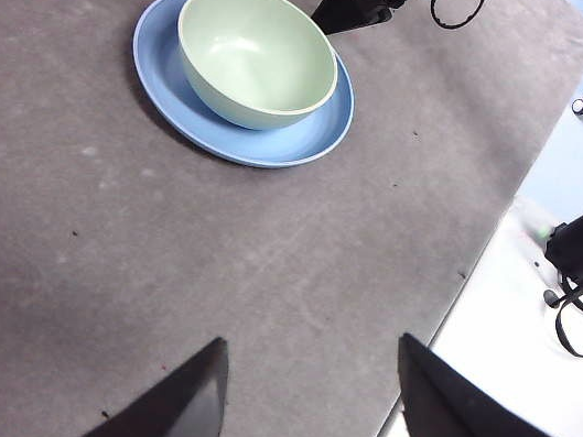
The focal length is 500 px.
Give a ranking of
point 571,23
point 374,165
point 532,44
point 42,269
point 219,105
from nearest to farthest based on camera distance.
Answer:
point 42,269, point 219,105, point 374,165, point 532,44, point 571,23

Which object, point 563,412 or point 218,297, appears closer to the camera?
point 218,297

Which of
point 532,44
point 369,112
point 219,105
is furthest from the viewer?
point 532,44

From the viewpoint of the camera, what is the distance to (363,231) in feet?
1.459

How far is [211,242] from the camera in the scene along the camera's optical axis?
386mm

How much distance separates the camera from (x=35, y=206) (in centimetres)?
34.9

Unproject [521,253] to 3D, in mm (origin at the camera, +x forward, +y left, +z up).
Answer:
(505, -237, -36)

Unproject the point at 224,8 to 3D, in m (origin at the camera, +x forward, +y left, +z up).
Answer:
(0.458, 0.060, 0.188)

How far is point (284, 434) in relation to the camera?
0.338 m

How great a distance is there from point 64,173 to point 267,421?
0.226 metres

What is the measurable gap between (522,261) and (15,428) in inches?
17.77

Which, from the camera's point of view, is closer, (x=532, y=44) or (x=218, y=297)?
(x=218, y=297)

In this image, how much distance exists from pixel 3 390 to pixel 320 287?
0.725 feet

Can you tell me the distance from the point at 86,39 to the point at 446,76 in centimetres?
39.5

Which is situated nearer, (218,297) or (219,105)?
(218,297)

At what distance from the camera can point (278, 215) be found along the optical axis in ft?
1.380

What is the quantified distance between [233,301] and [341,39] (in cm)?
33.7

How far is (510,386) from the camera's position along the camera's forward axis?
16.63 inches

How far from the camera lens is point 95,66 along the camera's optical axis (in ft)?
1.390

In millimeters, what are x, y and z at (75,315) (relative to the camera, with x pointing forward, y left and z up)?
(326, 137, -62)

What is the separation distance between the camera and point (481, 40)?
26.25 inches

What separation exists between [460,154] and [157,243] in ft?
1.125

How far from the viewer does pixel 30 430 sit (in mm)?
289
